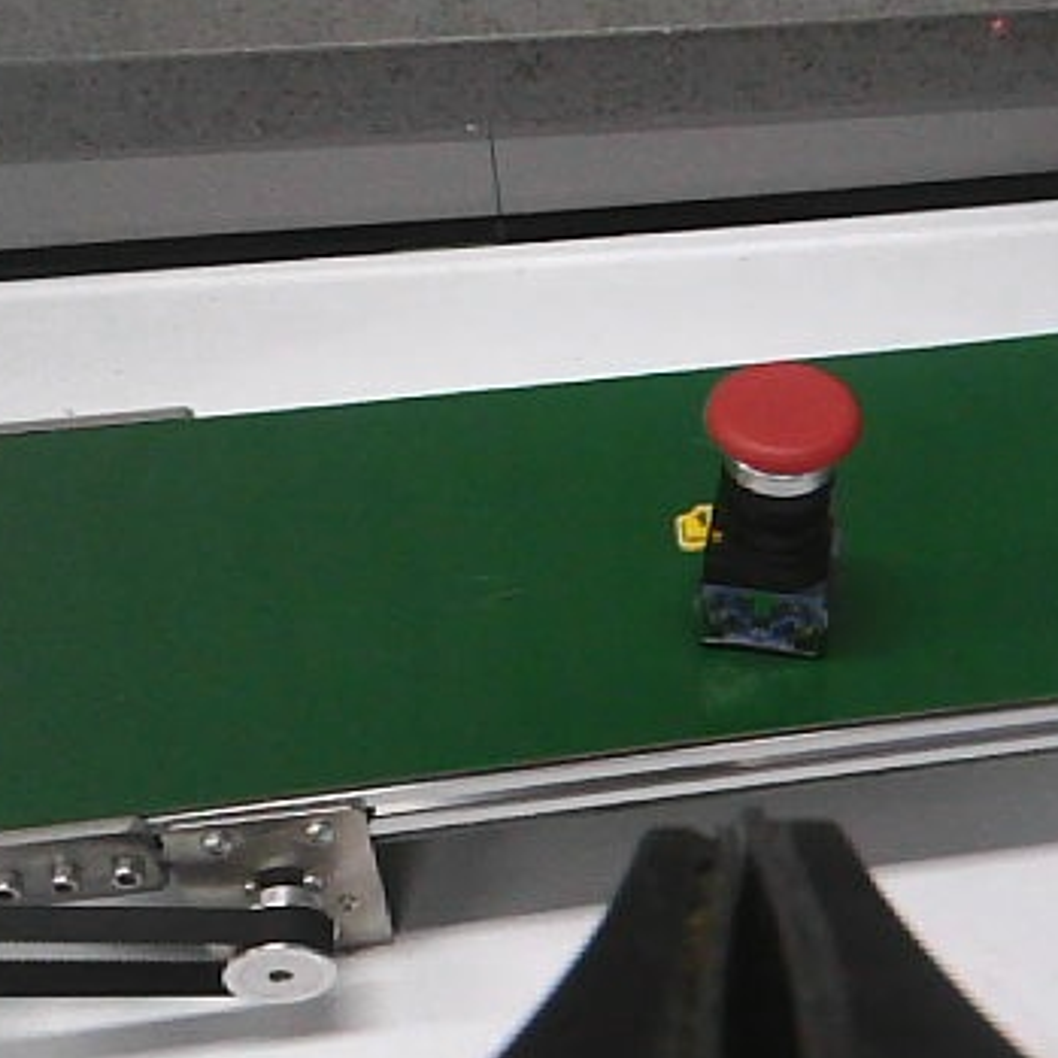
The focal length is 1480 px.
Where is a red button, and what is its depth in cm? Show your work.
Location: (780, 419)
Edge pixels: (707, 419), (859, 419)
Span in the image = 859 - 707 = 152 px
Real span: about 3.6 cm
Distance = focal length * real span / span in the image = 1480 * 3.6 / 152 = 35.1 cm
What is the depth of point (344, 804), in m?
0.370
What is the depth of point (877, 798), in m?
0.453
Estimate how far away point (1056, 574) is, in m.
0.421
